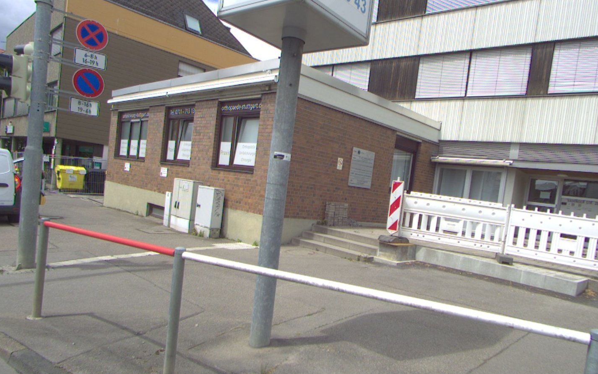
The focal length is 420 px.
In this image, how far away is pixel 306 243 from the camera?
388 inches

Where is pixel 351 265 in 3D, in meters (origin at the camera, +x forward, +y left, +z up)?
(8.28, -1.05, -1.52)

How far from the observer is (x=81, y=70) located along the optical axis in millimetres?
6441

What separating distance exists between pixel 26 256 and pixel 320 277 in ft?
14.3

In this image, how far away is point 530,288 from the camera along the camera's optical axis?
7043 millimetres

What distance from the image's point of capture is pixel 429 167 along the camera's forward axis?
14377mm

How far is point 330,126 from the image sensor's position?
11.0m

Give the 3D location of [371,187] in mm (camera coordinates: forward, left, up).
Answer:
(12253, -2144, -26)

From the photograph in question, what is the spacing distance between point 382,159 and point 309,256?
4824 millimetres

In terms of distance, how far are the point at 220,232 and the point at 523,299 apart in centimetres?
745

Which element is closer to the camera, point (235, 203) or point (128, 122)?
point (235, 203)

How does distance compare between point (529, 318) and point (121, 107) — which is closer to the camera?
point (529, 318)

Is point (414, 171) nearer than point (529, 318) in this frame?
No

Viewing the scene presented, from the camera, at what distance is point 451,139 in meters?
14.4

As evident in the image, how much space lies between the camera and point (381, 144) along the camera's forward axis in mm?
12460

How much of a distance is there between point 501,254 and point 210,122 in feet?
27.0

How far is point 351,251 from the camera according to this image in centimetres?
917

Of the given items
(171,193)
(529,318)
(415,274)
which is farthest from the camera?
(171,193)

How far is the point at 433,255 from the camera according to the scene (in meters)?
8.58

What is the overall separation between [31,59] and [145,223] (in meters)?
7.79

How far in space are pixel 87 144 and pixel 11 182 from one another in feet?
57.4

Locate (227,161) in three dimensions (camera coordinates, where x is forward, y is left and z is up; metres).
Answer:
(11.60, 1.94, 0.65)

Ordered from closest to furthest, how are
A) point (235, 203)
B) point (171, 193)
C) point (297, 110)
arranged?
point (297, 110) < point (235, 203) < point (171, 193)
